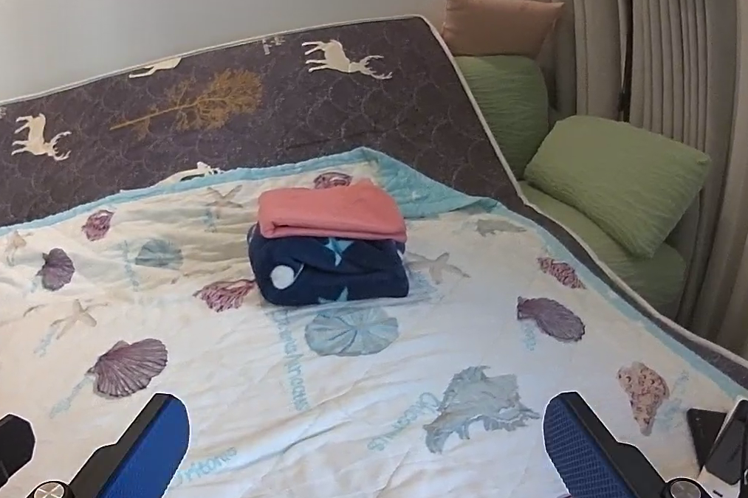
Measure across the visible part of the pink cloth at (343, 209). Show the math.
Physical span ≈ 18.7 cm
Edge pixels: (258, 207), (399, 211)
Span in the image = √((399 - 258)² + (211 - 207)²) = 141 px
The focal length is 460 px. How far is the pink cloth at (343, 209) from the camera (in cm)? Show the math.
Depth = focal length · physical span / span in the image = 460 · 18.7 / 141 = 61.0 cm
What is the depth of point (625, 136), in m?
0.976
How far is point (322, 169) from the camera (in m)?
1.062
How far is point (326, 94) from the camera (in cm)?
119.1
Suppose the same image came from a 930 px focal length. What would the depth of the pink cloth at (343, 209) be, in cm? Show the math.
Depth = focal length · physical span / span in the image = 930 · 18.7 / 141 = 123.3 cm
